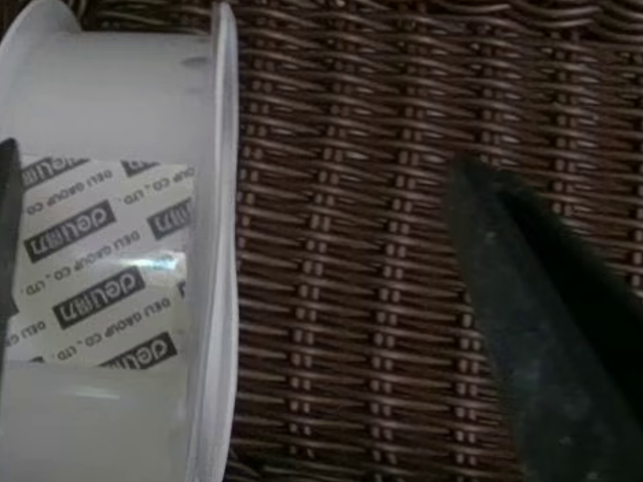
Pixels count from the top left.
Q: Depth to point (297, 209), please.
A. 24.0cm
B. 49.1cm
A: A. 24.0cm
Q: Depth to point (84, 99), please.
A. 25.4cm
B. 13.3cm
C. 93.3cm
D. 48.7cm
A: B. 13.3cm
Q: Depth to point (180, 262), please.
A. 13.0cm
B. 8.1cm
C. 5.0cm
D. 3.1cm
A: A. 13.0cm
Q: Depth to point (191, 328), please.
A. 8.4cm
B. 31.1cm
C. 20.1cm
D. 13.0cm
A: D. 13.0cm
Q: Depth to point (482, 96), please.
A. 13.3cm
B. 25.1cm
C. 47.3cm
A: B. 25.1cm
